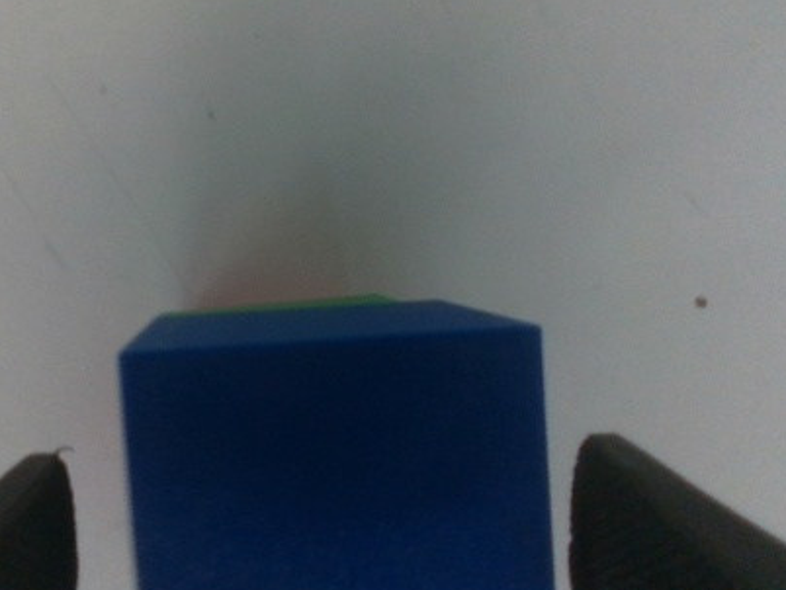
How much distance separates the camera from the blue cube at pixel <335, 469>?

Close to 14 cm.

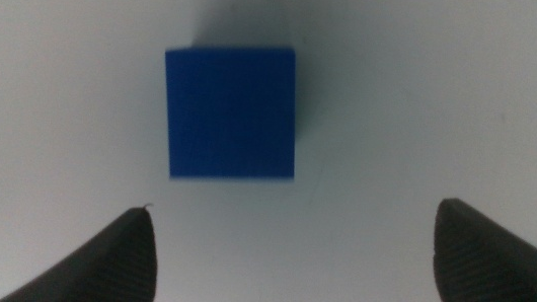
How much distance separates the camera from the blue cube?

Close to 18 cm.

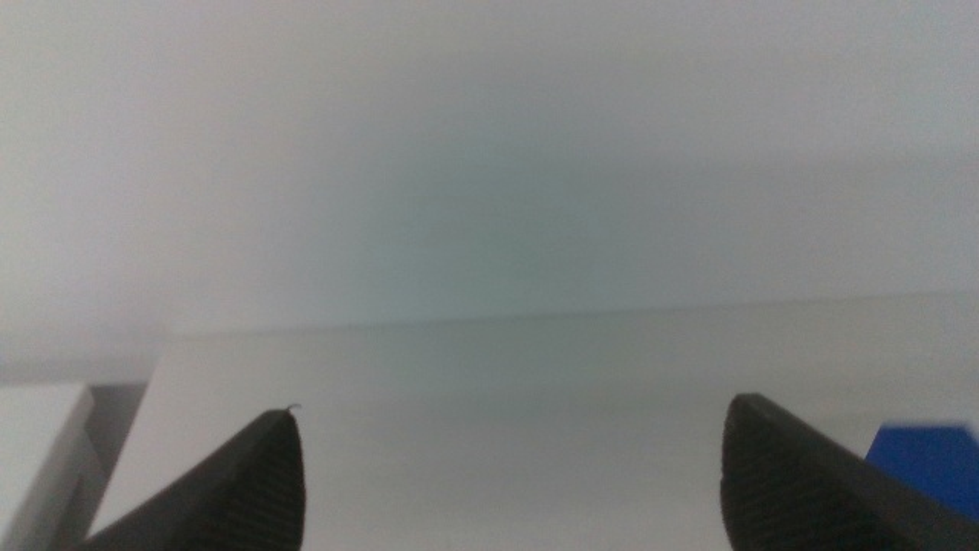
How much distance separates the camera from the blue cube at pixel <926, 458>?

Close to 37 cm.

